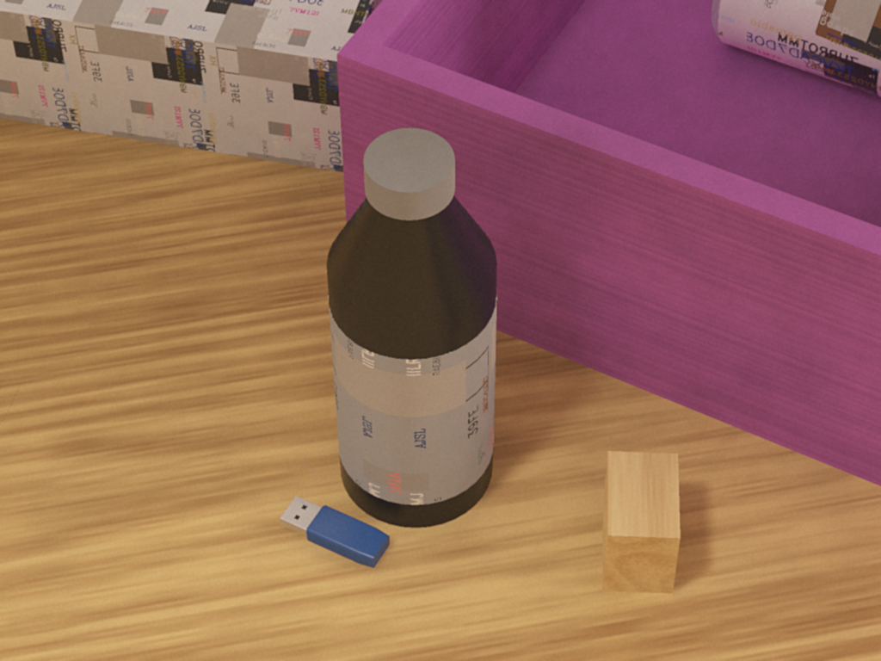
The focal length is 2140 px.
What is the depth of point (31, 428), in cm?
84.0
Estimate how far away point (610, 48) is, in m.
0.978
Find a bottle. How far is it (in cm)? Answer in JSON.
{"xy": [413, 338], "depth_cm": 72.4}
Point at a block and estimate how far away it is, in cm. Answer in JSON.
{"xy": [641, 522], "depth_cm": 76.5}
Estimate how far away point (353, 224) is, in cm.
72.4
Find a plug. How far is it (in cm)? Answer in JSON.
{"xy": [336, 531], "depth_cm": 79.7}
